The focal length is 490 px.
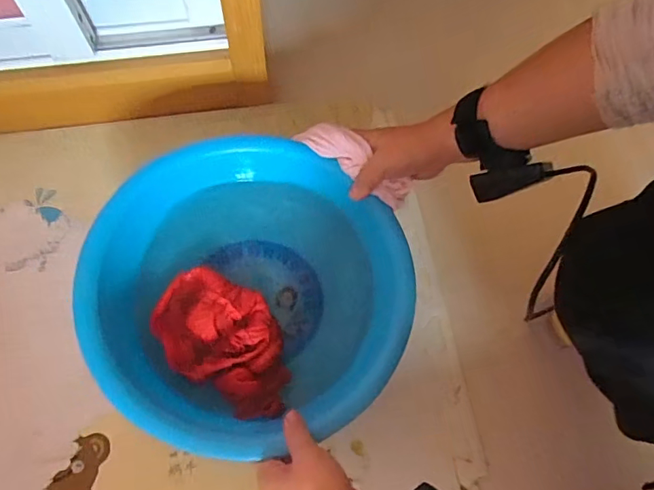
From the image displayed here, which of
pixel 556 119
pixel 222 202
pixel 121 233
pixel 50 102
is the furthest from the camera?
pixel 50 102

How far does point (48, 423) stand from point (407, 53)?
39.98 inches

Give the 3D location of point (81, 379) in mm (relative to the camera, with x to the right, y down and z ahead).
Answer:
(-291, 159, 577)

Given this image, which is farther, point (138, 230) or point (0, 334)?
point (0, 334)

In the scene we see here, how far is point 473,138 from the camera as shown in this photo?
48.5 centimetres

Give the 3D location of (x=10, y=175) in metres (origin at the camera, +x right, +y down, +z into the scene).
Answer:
(-0.428, -0.094, 0.658)

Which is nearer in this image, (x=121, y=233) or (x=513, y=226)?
(x=121, y=233)

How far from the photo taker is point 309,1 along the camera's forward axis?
101.6 cm

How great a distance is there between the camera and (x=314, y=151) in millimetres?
562

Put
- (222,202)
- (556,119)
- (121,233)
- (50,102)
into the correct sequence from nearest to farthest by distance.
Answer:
(556,119) < (121,233) < (222,202) < (50,102)

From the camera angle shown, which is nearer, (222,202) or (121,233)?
(121,233)

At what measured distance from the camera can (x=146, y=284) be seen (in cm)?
53.4

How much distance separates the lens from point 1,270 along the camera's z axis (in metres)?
0.62

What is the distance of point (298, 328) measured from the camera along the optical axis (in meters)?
0.57

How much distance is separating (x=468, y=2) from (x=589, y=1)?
0.27 m

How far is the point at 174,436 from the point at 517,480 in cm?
38.5

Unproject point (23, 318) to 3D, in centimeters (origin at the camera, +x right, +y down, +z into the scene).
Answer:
(-37.6, 9.1, 60.3)

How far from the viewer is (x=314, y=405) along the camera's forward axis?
494 mm

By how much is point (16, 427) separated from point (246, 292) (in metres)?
0.30

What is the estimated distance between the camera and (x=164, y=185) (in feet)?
1.75

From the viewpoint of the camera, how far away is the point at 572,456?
0.56m

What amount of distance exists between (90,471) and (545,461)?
1.683ft

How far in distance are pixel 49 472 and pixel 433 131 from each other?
55.2cm
